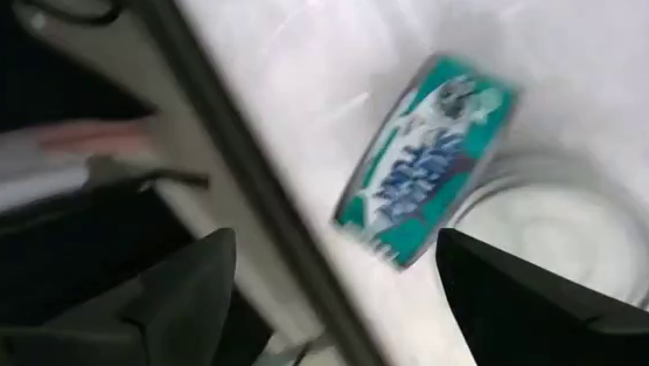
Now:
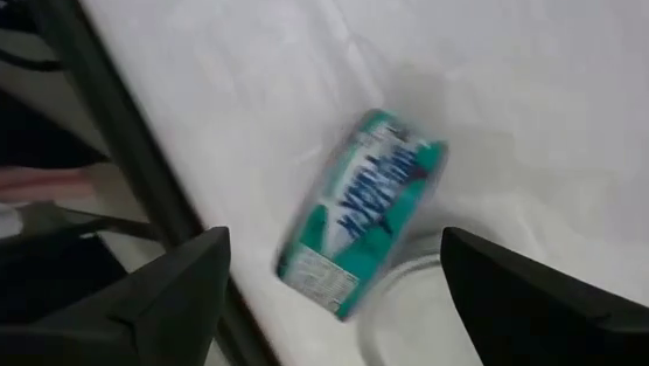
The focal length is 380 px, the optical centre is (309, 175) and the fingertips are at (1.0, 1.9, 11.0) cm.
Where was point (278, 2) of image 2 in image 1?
out of view
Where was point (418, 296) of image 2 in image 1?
[507, 215]
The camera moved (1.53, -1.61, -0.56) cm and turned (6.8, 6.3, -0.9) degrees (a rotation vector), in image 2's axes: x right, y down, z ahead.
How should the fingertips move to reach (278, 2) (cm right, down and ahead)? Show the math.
In image 1: out of view, so can't triangulate
Depth by eye: about 19.7 cm
Right of the camera = (x - centre x) * depth / focal length = (278 - 309) * 19.7 / 380 = -1.6 cm
Down from the camera = (y - centre y) * depth / focal length = (2 - 175) * 19.7 / 380 = -9.0 cm
Offset = (right, down, depth) - fingertips = (-1.6, -9.0, 19.7) - (1.0, 1.9, 11.0) = (-2.6, -10.9, 8.7) cm
Would closing now pinch that exact spot? no
